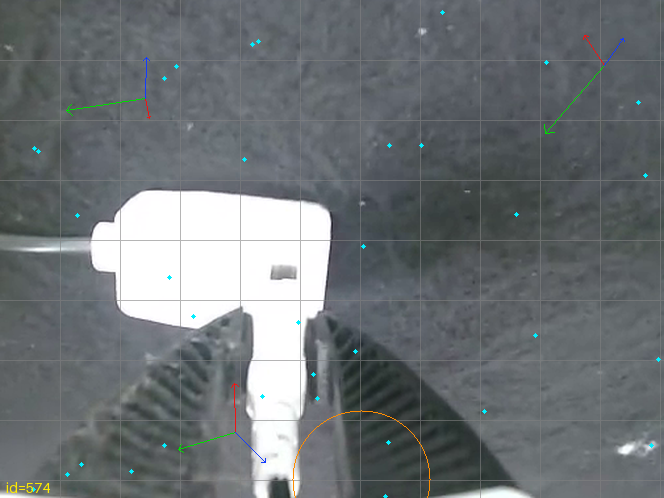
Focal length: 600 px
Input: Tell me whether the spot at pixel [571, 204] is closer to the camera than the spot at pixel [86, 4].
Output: no
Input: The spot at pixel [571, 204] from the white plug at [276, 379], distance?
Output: about 7.5 cm
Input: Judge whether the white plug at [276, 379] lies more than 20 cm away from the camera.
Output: no
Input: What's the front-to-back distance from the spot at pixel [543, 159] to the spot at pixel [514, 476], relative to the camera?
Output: about 8.4 cm
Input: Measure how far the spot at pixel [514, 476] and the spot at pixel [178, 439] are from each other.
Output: about 15.8 cm
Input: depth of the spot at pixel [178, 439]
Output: about 8.9 cm
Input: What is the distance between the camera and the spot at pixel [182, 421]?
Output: about 9.3 cm
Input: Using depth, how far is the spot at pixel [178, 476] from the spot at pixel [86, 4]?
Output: about 8.8 cm
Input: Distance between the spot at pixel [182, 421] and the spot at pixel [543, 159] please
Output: about 8.9 cm
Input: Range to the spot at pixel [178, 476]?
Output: about 8.3 cm
